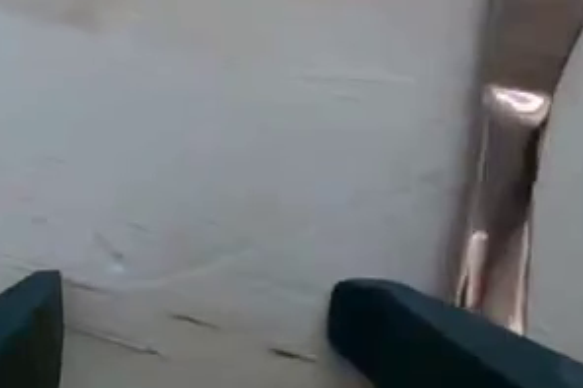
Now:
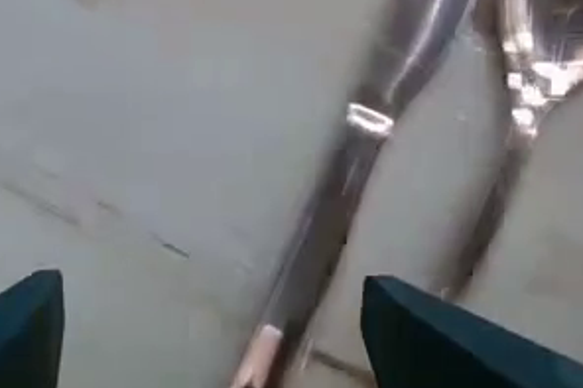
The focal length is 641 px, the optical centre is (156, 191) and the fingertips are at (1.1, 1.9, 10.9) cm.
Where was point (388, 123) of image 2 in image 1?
[541, 100]
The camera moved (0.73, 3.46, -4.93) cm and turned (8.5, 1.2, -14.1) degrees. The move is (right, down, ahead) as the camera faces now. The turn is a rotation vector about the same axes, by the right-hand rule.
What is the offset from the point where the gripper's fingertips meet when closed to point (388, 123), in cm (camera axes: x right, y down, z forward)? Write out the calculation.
In image 1: (541, 100)
Lens distortion: small
Without the rotation = (541, 100) rotated by (-8.5, -1.2, 14.1) degrees = (522, 289)
Parallax in y = 289 - 123 = 166 px
Pixels from centre = 289 - 191 = 98 px
Depth = (focal length × move down - pixels from centre × move ahead) / parallax = (641 × 3.46 - 98 × (-4.93)) / 166 = (2217.86 - (-483.14)) / 166 = 2701 / 166 = 16.3 cm
Right of the camera = (x - centre x) × depth / focal length = (388 - 156) × 16.3 / 641 = 5.9 cm
Down from the camera = (y - centre y) × depth / focal length = (123 - 191) × 16.3 / 641 = -1.7 cm
Offset = (right, down, depth) - fingertips = (5.9, -1.7, 16.3) - (1.1, 1.9, 10.9) = (4.8, -3.6, 5.4) cm
Would closing now pinch that exact spot? no
